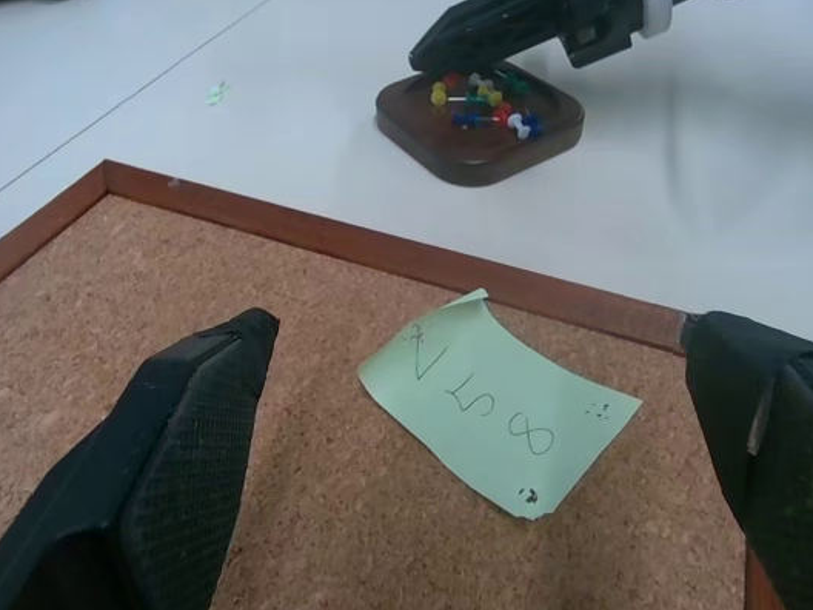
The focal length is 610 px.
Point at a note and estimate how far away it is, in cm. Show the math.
Position in the image: (510, 421)
Endpoints: (408, 327), (586, 469)
Span in the image = √((586 − 408)² + (469 − 327)²) = 228 px
Physical span ≈ 7.0 cm
Depth = focal length × physical span / span in the image = 610 × 7.0 / 228 = 18.7 cm
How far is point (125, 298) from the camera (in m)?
0.21
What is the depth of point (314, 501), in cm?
16.2
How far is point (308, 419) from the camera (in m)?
0.18
